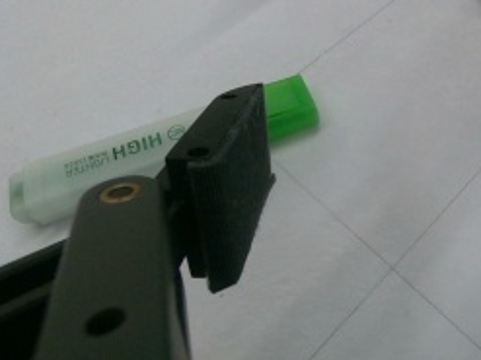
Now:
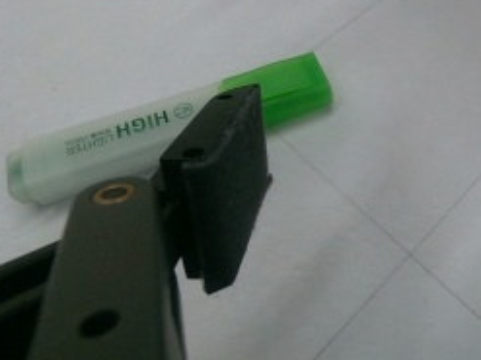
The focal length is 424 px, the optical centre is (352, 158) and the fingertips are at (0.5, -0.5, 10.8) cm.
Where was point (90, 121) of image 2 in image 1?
[89, 144]
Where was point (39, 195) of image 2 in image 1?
[40, 215]
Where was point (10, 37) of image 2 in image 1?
[14, 64]
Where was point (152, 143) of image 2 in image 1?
[147, 164]
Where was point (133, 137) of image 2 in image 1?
[128, 158]
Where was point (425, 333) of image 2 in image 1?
[406, 344]
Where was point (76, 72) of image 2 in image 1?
[76, 97]
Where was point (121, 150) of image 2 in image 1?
[117, 171]
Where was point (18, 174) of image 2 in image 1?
[20, 195]
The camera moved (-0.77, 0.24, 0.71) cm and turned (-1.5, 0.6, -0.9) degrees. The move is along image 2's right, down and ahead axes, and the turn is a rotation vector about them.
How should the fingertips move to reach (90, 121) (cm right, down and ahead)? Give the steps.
In image 1: (89, 144)
Lens distortion: small
Without the rotation = (89, 144) rotated by (1.5, -0.6, 0.9) degrees = (83, 129)
Disparity in y = 129 - 121 = 8 px, too small to triangulate
Estimated depth: about 15.9 cm
Right of the camera = (x - centre x) * depth / focal length = (90 - 352) * 15.9 / 424 = -9.8 cm
Down from the camera = (y - centre y) * depth / focal length = (121 - 158) * 15.9 / 424 = -1.4 cm
Offset = (right, down, depth) - fingertips = (-9.8, -1.4, 15.9) - (0.5, -0.5, 10.8) = (-10.3, -0.9, 5.1) cm
Between the fingers? no
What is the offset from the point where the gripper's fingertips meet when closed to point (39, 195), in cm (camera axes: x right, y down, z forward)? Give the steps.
In image 1: (40, 215)
Lens distortion: small
Without the rotation = (40, 215) rotated by (1.5, -0.6, 0.9) degrees = (33, 199)
Disparity in x = 33 - 39 = -6 px, too small to triangulate
Estimated depth: about 14.7 cm
Right of the camera = (x - centre x) * depth / focal length = (39 - 352) * 14.7 / 424 = -10.9 cm
Down from the camera = (y - centre y) * depth / focal length = (195 - 158) * 14.7 / 424 = 1.3 cm
Offset = (right, down, depth) - fingertips = (-10.9, 1.3, 14.7) - (0.5, -0.5, 10.8) = (-11.4, 1.8, 3.9) cm
Between the fingers? no
